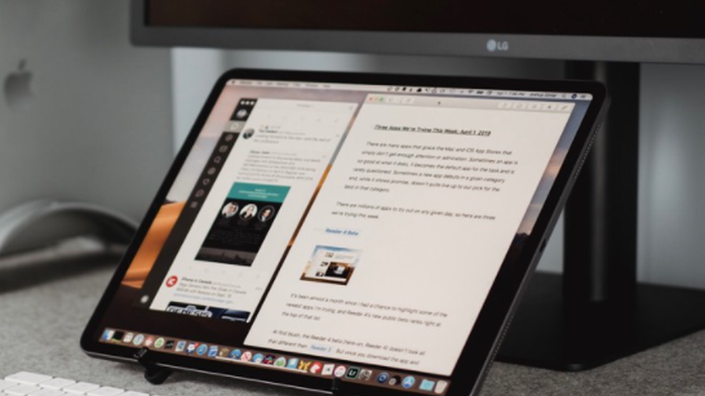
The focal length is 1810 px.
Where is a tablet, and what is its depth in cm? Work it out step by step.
Position in the image: (349, 232)
Endpoints: (85, 329), (597, 128)
Apparent span = √((597 - 85)² + (329 - 128)²) = 550 px
Actual span ≈ 32.4 cm
Depth = focal length × actual span / apparent span = 1810 × 32.4 / 550 = 106.6 cm
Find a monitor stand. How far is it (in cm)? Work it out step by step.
Position in the image: (607, 261)
Endpoints: (599, 364), (625, 65)
Apparent span = √((625 - 599)² + (364 - 65)²) = 300 px
Actual span ≈ 19.4 cm
Depth = focal length × actual span / apparent span = 1810 × 19.4 / 300 = 117.0 cm
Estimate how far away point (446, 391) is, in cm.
97.4
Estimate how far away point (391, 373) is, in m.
0.994
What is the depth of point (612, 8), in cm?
107.6
